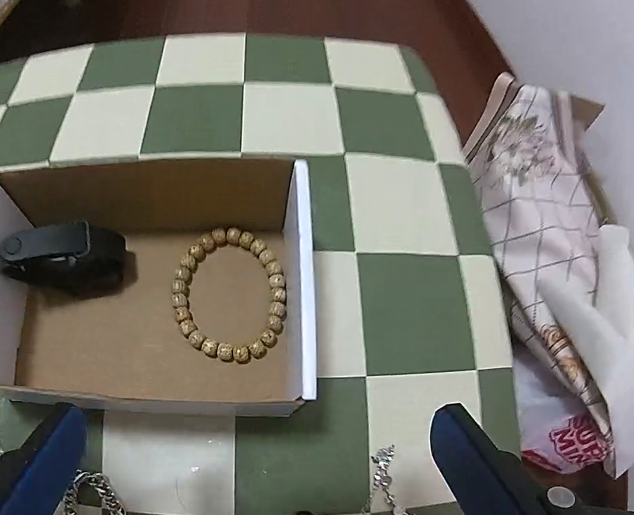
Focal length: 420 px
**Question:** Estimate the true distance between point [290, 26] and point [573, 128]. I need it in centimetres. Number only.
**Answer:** 84.6

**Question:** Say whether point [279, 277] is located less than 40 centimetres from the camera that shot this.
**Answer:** Yep

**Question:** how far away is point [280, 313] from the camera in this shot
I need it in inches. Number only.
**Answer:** 9.6

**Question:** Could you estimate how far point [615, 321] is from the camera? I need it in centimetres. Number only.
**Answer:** 48.5

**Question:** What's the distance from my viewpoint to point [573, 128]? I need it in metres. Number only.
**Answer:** 0.669

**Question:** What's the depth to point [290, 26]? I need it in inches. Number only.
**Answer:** 44.3

